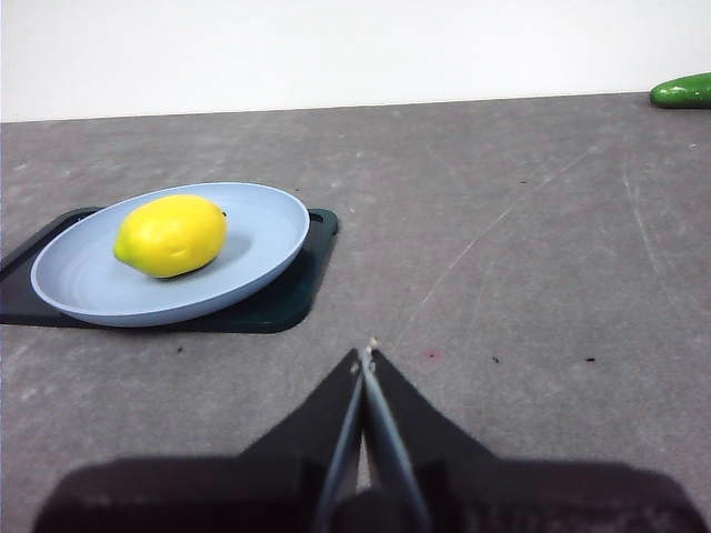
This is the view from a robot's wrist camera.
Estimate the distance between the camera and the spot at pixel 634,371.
Approx. 27.8 centimeters
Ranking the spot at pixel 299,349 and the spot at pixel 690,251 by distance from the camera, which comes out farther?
The spot at pixel 690,251
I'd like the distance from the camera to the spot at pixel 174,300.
Approx. 34.9 centimeters
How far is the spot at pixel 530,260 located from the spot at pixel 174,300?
Approx. 25.9 centimeters
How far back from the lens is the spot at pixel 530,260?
Approx. 37.6 centimeters
